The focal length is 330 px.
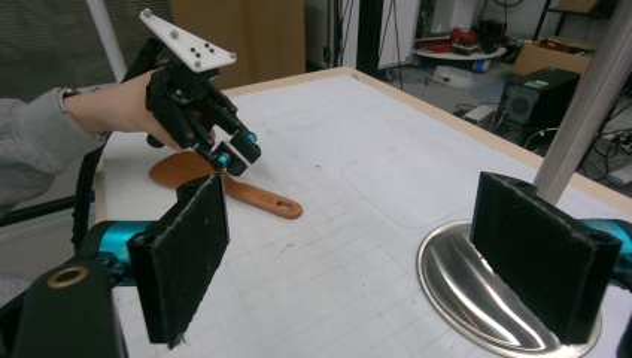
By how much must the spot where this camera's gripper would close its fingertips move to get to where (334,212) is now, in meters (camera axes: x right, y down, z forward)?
(0.013, 0.032, 0.256)

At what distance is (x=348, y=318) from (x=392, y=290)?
0.049 metres

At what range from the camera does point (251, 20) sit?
76.49 inches

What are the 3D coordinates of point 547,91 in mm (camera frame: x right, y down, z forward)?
(1068, -399, 1479)

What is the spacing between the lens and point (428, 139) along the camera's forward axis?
19.70 inches

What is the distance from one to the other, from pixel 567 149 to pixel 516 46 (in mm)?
3410

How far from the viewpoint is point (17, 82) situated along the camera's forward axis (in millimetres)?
2214

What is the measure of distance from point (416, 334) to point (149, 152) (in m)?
0.433

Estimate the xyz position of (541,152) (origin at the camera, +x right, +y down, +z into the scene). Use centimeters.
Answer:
(113.0, -12.8, 160.6)

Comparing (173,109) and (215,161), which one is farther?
(215,161)

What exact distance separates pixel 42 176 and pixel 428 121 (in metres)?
0.543

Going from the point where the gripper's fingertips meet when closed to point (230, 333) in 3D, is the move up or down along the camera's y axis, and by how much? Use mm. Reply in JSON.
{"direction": "down", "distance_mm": 115}

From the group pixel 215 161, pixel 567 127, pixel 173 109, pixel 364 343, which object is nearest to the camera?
pixel 567 127

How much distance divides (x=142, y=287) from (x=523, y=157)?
515 millimetres

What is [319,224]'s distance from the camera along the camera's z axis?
35.2cm

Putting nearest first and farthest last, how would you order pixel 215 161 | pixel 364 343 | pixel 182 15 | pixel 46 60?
1. pixel 364 343
2. pixel 215 161
3. pixel 182 15
4. pixel 46 60

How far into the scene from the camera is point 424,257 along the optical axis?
30.9 centimetres

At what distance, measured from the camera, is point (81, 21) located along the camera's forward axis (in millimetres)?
2203

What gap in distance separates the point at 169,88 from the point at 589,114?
34.6 cm

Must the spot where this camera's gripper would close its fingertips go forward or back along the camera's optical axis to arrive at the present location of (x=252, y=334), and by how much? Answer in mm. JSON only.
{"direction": "forward", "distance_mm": 141}

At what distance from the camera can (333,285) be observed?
28.8 centimetres

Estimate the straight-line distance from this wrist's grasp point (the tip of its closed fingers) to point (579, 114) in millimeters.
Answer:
175

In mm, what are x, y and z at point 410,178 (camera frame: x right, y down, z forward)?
(123, 0, 419)

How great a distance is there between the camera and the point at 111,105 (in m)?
0.344

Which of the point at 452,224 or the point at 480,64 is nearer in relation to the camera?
the point at 452,224

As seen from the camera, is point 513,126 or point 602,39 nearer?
point 602,39

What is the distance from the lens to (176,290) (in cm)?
6.8
